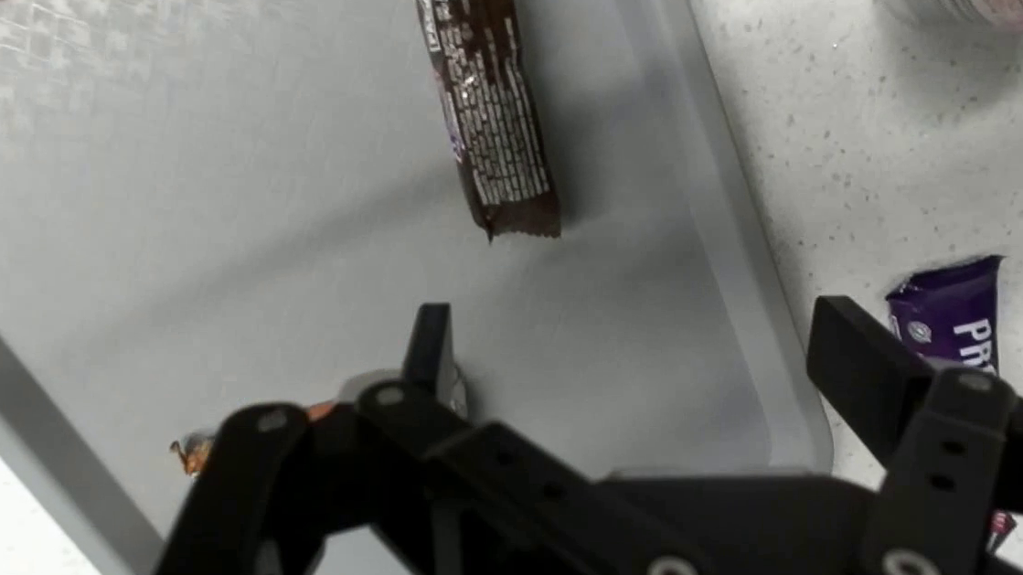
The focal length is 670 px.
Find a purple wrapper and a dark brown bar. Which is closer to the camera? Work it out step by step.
Purple wrapper: at (952, 316), depth ≈ 27.1 cm
Dark brown bar: at (501, 103), depth ≈ 21.7 cm
Compare the depths: 21.7 < 27.1
Answer: dark brown bar
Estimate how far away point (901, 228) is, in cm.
27.6
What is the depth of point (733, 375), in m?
0.289
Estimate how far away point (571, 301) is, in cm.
27.3
